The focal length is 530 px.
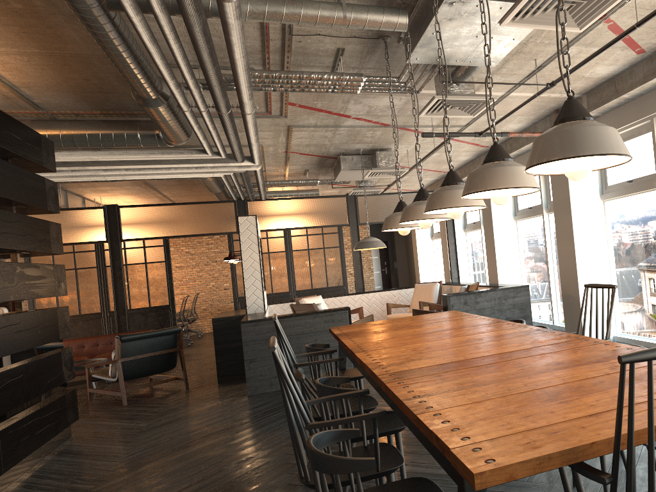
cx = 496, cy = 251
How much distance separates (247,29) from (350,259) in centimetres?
1156

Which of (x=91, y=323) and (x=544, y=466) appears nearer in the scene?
(x=544, y=466)

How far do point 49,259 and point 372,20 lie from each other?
949cm

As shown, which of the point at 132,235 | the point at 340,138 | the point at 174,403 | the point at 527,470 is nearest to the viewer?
the point at 527,470

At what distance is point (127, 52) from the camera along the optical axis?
3.41 m

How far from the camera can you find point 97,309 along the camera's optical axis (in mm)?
9705

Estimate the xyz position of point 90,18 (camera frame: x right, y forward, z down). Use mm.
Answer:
(-2224, 2912, -1274)

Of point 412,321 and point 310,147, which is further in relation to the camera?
point 310,147

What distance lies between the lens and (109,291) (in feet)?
32.1

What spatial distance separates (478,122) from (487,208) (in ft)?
8.16

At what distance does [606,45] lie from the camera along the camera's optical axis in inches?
158

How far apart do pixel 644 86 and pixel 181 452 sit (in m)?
5.35

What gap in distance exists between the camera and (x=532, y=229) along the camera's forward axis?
9.10 meters

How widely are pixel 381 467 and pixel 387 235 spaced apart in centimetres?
1629

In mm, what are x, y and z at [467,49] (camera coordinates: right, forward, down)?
(-226, 4056, -1540)

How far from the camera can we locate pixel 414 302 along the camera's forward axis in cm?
940

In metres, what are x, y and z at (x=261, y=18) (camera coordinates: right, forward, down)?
(-1.42, 3.21, -1.40)

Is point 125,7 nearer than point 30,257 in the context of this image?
Yes

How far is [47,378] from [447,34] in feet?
14.0

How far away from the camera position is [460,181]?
9.80 ft

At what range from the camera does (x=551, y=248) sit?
8503 mm

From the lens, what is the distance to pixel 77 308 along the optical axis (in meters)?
9.59

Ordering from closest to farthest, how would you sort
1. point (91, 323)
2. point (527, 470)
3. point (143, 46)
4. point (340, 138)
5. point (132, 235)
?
1. point (527, 470)
2. point (143, 46)
3. point (340, 138)
4. point (132, 235)
5. point (91, 323)
